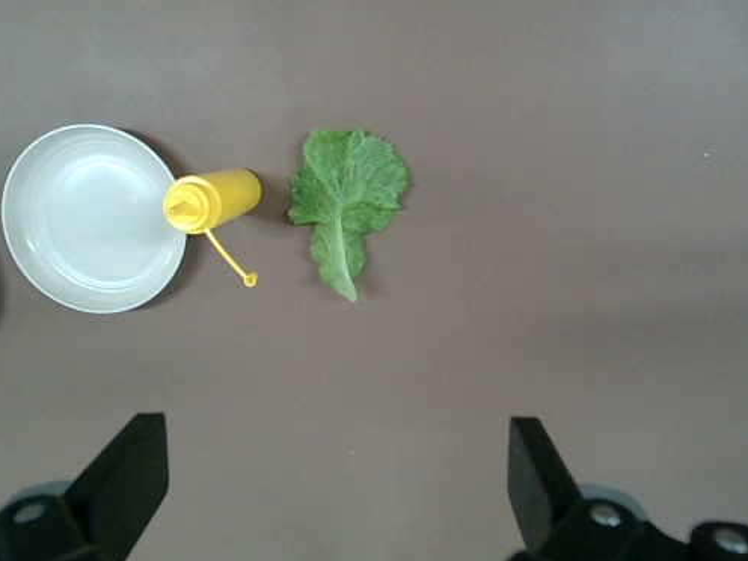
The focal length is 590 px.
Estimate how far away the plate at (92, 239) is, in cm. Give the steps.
Real size ≈ 19.9 cm
Edge pixels: (70, 125), (112, 312)
Size in pixels = √((112 - 70)² + (312 - 125)²) = 192 px
Depth = focal length · real size / size in pixels = 590 · 19.9 / 192 = 61.2 cm
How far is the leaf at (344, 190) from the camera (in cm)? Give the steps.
Real size ≈ 13.9 cm
Edge pixels: (312, 258), (371, 134)
Size in pixels = √((371 - 312)² + (258 - 134)²) = 137 px
Depth = focal length · real size / size in pixels = 590 · 13.9 / 137 = 59.9 cm
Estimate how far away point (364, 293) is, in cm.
62.0
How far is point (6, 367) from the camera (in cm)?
65.9
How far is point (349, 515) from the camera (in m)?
0.661
